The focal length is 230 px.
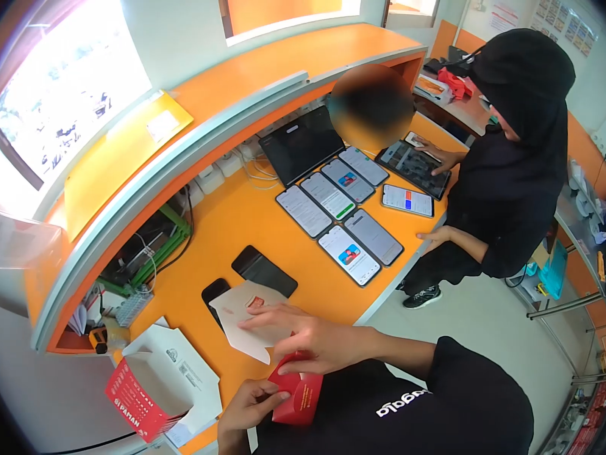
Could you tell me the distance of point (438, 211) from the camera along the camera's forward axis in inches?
24.23

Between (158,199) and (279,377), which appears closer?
(279,377)

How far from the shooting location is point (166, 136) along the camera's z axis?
353 millimetres

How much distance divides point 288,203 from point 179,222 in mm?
302

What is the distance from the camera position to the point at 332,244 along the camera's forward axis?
585 millimetres

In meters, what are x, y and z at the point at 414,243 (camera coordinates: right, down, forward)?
(0.300, 0.042, 0.577)

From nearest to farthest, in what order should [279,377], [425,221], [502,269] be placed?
[279,377] → [502,269] → [425,221]

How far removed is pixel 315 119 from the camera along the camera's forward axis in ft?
3.460

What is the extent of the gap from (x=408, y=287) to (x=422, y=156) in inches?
31.22

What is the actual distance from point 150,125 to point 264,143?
1.070ft

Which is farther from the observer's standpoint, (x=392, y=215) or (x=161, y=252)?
(x=392, y=215)

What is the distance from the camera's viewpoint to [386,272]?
554 mm

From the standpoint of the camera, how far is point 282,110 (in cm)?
41.6

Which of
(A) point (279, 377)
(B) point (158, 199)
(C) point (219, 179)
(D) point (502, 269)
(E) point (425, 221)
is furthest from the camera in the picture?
(C) point (219, 179)

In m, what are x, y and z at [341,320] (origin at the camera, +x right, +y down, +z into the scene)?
(0.087, 0.217, 0.504)

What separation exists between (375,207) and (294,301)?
1.105ft

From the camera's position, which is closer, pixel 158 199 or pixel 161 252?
pixel 158 199

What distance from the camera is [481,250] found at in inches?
19.05

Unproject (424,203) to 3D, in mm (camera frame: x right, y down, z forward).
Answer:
(362, -72, 625)

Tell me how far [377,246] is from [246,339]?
422 millimetres

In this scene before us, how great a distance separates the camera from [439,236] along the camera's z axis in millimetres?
572

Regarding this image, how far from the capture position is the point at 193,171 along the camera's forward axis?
35.6cm

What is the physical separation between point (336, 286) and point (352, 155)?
0.414 m
